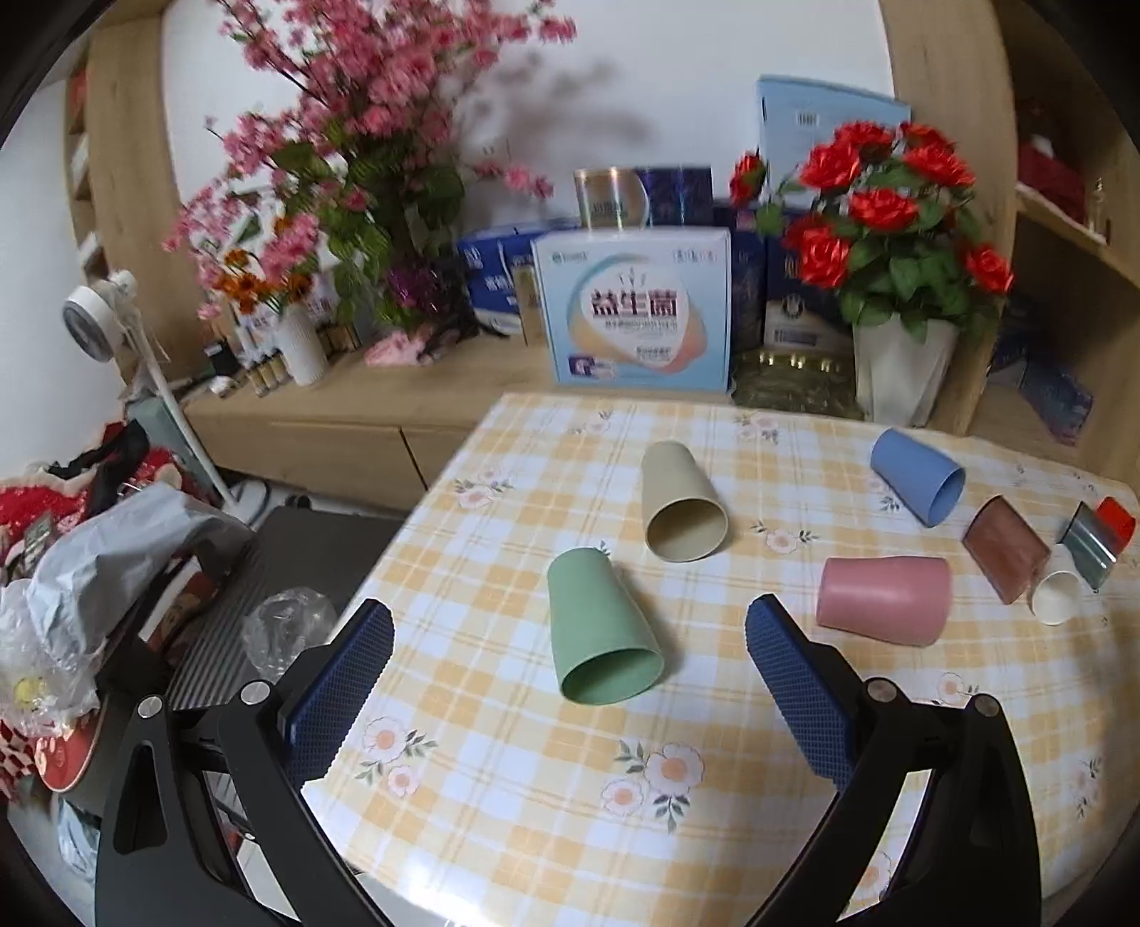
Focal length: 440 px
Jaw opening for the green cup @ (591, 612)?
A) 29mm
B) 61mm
B
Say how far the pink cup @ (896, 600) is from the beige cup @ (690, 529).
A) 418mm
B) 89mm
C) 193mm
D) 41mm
C
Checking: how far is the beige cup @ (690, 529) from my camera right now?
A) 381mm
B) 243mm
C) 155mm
A
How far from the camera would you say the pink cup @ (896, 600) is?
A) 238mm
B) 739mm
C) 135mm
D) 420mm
A
